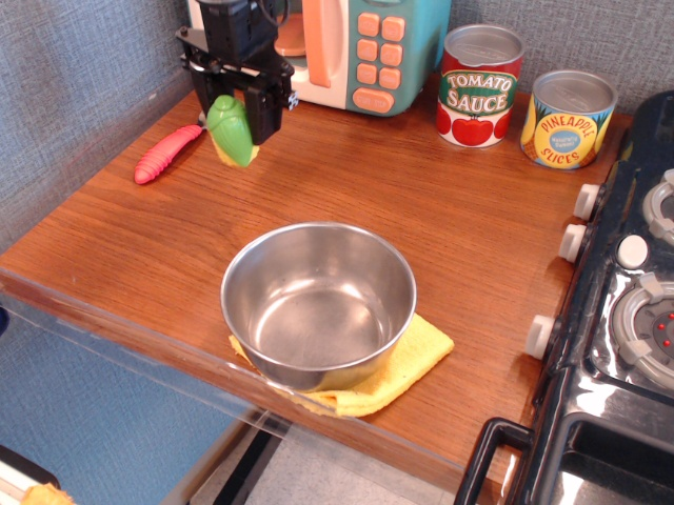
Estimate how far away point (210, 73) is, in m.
0.465
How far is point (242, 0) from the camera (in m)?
0.404
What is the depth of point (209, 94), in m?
0.474
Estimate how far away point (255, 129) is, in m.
0.464
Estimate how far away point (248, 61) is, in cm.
43.5
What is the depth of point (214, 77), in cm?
46.7
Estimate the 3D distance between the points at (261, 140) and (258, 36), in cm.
7.3
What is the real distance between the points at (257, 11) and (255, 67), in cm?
3.8
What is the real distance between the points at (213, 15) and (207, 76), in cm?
5.5
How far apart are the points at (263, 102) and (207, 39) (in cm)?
5.6
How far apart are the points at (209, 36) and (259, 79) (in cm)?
4.4
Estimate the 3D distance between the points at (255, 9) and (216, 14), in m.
0.027
